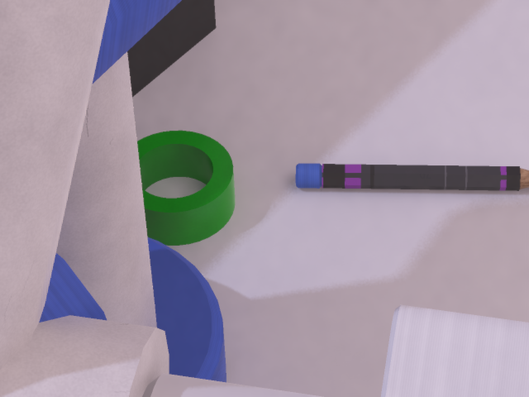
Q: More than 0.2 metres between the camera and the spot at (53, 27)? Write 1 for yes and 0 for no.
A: 1
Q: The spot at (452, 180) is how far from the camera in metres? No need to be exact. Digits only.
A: 0.73
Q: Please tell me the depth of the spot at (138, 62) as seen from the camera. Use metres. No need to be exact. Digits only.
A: 0.78
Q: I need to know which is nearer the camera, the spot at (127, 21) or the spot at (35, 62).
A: spot at (35, 62)
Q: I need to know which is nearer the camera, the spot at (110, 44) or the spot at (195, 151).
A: spot at (110, 44)
